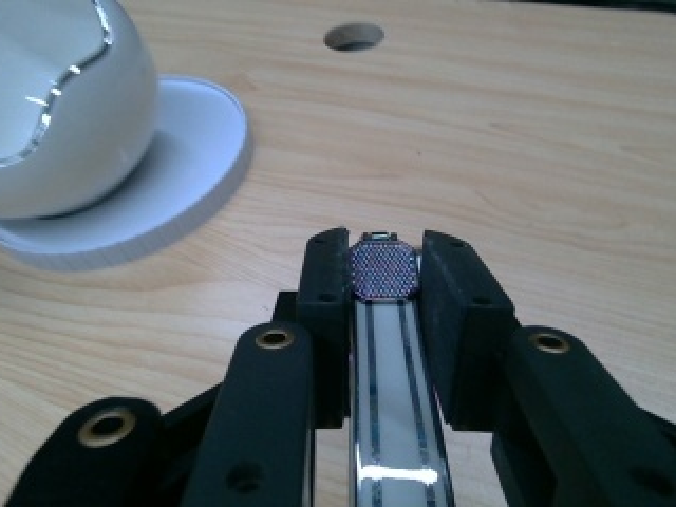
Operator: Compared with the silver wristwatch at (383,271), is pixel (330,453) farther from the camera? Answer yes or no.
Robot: Yes.
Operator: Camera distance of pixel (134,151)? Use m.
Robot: 0.242 m.
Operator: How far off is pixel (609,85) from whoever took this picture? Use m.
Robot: 0.303 m.
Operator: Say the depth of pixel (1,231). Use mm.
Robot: 257 mm.
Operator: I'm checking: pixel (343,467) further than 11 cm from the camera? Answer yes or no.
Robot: Yes.
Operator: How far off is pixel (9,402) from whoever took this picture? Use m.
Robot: 0.206 m.
